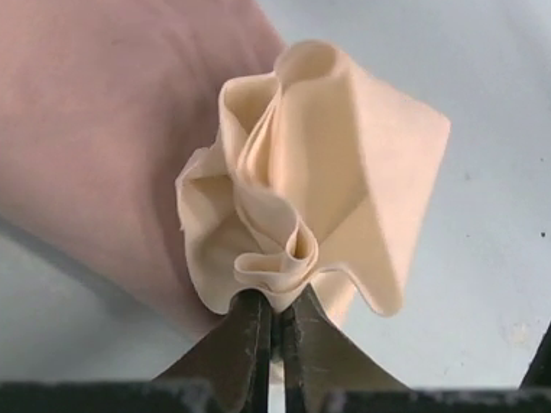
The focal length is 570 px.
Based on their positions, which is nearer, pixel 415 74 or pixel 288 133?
pixel 288 133

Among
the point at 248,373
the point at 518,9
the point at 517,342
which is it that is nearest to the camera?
the point at 248,373

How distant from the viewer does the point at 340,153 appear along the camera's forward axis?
4.98 inches

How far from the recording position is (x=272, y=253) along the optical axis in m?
0.121

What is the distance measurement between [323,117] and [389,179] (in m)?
0.021

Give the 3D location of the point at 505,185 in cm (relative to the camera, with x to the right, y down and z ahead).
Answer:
(10.3, -0.9, 25.2)

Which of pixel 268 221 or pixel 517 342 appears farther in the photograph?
pixel 517 342

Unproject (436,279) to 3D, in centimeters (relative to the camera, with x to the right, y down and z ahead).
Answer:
(6.2, 2.8, 21.7)

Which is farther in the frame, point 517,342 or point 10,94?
point 517,342

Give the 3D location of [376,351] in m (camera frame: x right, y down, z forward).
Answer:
(0.035, 0.050, 0.194)

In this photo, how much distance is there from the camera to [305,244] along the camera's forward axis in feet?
0.389

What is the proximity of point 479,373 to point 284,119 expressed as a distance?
0.508ft

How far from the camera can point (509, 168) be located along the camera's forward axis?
0.256 meters

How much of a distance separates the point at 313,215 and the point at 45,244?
0.064m

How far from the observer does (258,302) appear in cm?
11.8

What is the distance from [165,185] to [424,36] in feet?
0.460

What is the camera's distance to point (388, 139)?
0.132 meters

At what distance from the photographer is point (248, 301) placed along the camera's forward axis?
0.119 metres

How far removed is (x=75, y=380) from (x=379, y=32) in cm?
16.0

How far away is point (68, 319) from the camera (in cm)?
13.6

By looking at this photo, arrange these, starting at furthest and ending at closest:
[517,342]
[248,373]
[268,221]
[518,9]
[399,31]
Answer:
[518,9] → [517,342] → [399,31] → [268,221] → [248,373]

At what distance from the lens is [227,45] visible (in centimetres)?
16.7

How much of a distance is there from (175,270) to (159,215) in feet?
0.047
